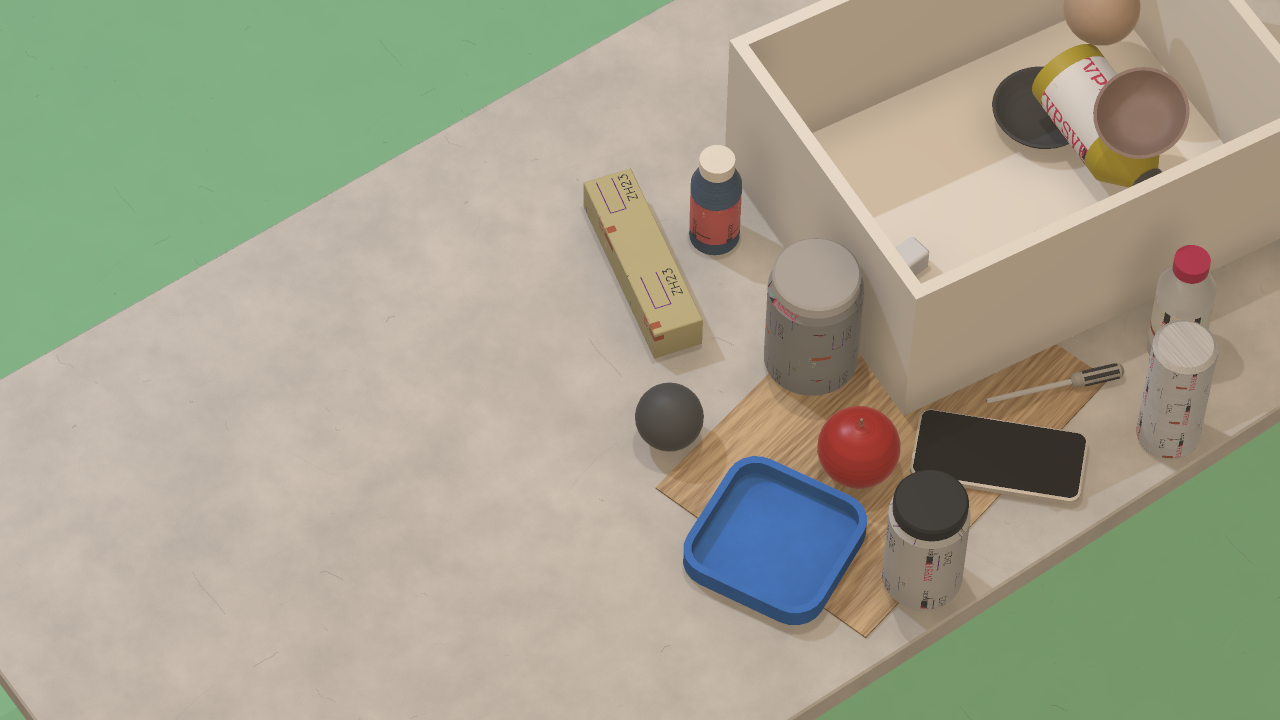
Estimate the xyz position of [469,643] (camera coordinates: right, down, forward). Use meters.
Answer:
(-0.137, 0.228, 3.484)

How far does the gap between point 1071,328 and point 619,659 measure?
1.613 ft

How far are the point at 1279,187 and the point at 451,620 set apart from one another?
0.788 metres

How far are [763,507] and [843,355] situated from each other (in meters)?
0.143

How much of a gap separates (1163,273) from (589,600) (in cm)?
54.7

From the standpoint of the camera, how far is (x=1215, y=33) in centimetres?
368.9

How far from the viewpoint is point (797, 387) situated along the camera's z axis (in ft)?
11.825

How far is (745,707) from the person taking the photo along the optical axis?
345.4 cm

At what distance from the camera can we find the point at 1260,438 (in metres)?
4.410

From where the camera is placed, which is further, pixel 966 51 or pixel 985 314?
pixel 966 51

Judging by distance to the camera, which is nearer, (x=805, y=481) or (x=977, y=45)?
(x=805, y=481)

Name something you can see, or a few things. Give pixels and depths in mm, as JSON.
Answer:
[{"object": "ball", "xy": [669, 417], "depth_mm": 3542}, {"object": "tray", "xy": [775, 540], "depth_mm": 3535}]

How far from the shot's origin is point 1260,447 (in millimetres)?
4404

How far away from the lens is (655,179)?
374.5cm

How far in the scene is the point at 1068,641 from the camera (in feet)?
14.025

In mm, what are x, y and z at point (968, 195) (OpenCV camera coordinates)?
(283, -142, 3731)

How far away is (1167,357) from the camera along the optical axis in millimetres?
3484
